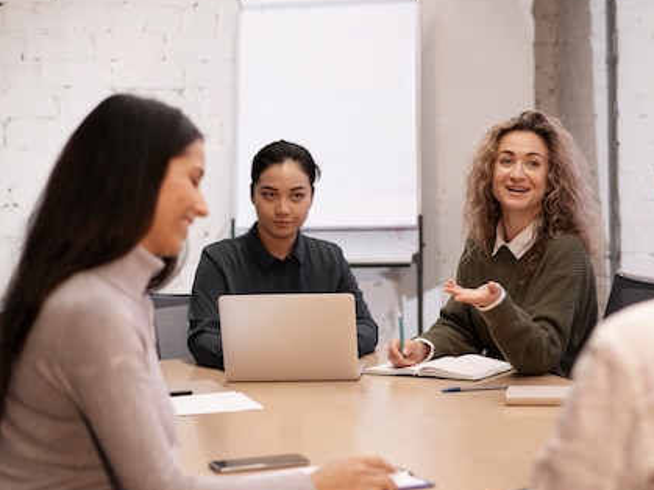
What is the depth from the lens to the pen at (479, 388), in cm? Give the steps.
Opposite edges: (441, 389), (508, 387)
Physical span parallel to the image plane ≈ 15.3 cm
Apparent span = √((508 - 441)² + (389 - 387)²) = 67 px
Focal length ≈ 1190 px
Depth = focal length × physical span / apparent span = 1190 × 15.3 / 67 = 271.7 cm
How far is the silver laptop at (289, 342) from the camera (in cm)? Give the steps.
Opposite edges: (221, 338), (357, 335)
Physical span parallel to the image plane ≈ 32.7 cm
Apparent span = √((357 - 221)² + (338 - 335)²) = 136 px
Depth = focal length × physical span / apparent span = 1190 × 32.7 / 136 = 286.1 cm
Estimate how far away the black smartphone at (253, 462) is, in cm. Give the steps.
Opposite edges: (208, 467), (307, 459)
Physical span parallel to the image plane ≈ 17.0 cm
Apparent span = √((307 - 208)² + (467 - 459)²) = 99 px
Depth = focal length × physical span / apparent span = 1190 × 17.0 / 99 = 204.3 cm
